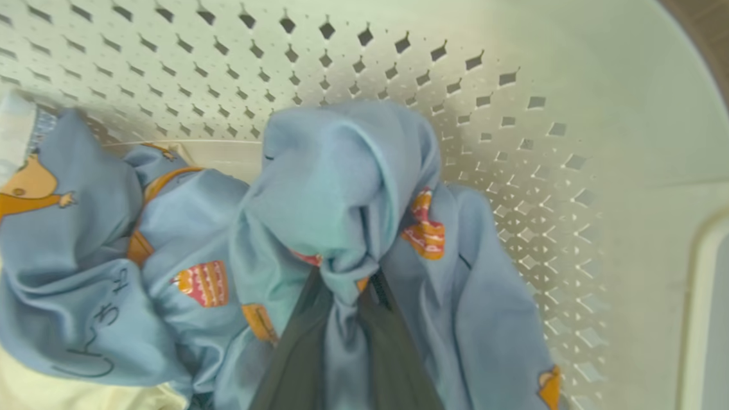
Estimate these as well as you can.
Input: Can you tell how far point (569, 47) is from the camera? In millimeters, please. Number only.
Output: 88
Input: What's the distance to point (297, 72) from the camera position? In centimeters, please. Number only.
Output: 11.9
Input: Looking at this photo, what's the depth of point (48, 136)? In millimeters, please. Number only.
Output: 127
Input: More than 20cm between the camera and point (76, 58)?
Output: Nope.
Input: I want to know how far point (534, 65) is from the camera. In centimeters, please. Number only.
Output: 9.7
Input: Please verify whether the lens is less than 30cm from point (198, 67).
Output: Yep.
